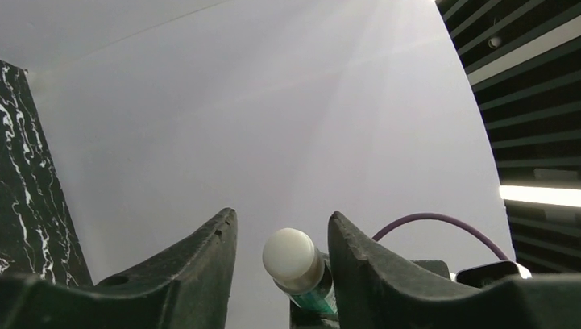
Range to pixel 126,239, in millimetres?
805 millimetres
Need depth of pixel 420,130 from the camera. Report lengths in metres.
0.786 metres
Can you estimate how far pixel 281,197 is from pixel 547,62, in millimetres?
2012 millimetres
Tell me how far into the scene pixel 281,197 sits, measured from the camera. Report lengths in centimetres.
79.8 centimetres
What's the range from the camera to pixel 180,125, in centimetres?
81.6 centimetres
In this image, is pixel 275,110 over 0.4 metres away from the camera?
yes
